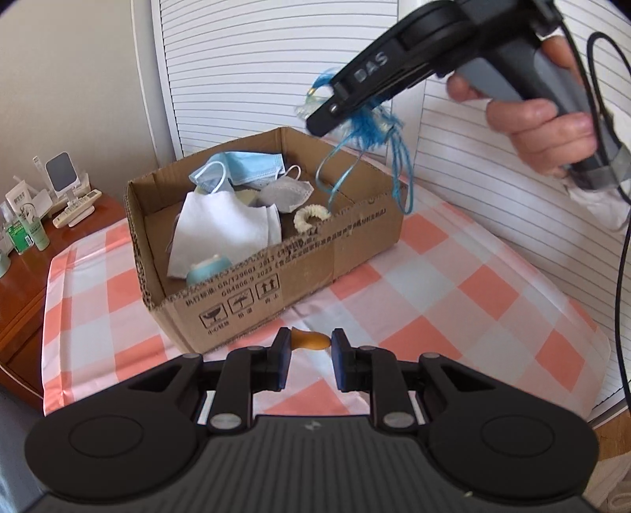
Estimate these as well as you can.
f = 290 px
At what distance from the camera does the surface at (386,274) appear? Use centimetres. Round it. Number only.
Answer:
30
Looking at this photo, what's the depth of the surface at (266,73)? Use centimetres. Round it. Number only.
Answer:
53
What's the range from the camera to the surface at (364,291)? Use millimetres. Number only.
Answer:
282
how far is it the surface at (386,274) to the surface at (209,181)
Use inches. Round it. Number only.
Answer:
9
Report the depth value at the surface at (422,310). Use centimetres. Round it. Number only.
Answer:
26
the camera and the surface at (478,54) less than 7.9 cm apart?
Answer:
no
